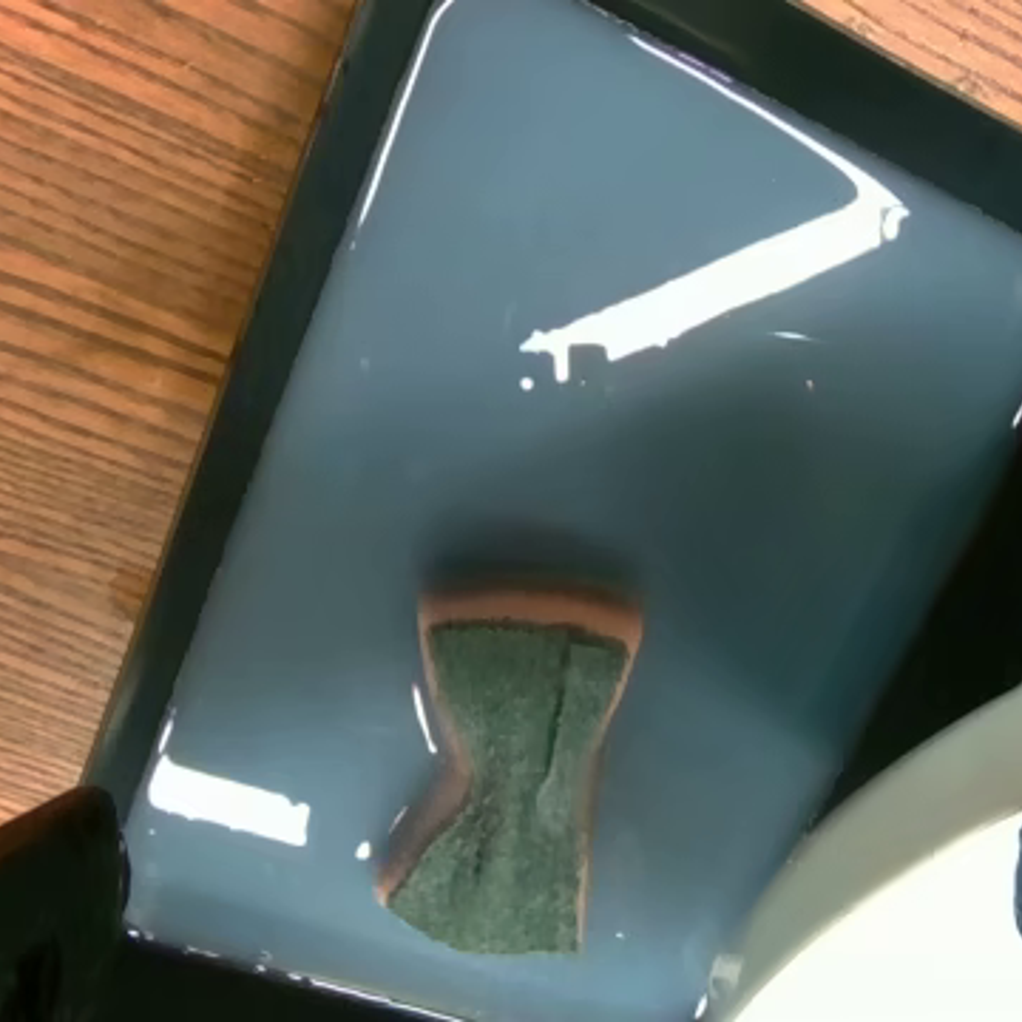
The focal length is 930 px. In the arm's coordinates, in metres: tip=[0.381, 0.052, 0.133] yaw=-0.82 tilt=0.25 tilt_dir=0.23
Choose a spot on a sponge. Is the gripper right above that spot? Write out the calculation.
Sponge: pixel (529, 651)
Going straight down, the gripper lands at: (503, 520)
Gap right in the picture ≈ 0.004 m
Gap up in the picture ≈ -0.025 m
Picture right, in the arm's axes = (cos(yaw), sin(yaw)) = (cos(-0.82), sin(-0.82)) = (0.682, -0.731)
Picture up, in the arm's axes = (-sin(yaw), cos(yaw)) = (0.731, 0.682)
Move = gap right × picture right + gap up × picture up = 0.004 × (0.682, -0.731) + (-0.025) × (0.731, 0.682) = (-0.016, -0.020) m
New position = tip + move = (0.381, 0.052) + (-0.016, -0.020) = (0.365, 0.032) m
Distance to move = √((-0.016)² + (-0.020)²) = 0.026 m
Lined up (within 0.02 m)? 0.026 ≥ 0.02, so no
